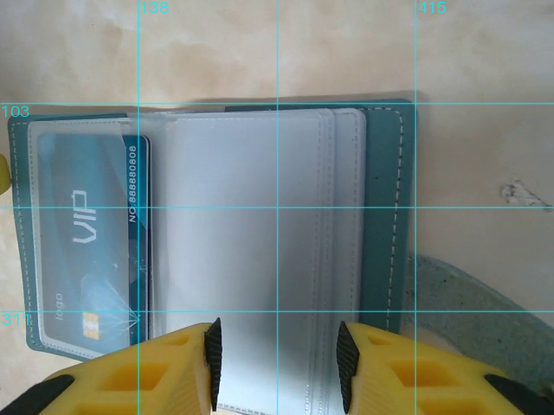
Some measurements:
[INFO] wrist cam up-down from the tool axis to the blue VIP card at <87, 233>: Up by 0.4 inches
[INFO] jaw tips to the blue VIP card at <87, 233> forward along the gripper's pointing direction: 1.7 inches
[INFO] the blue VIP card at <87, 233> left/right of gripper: Left
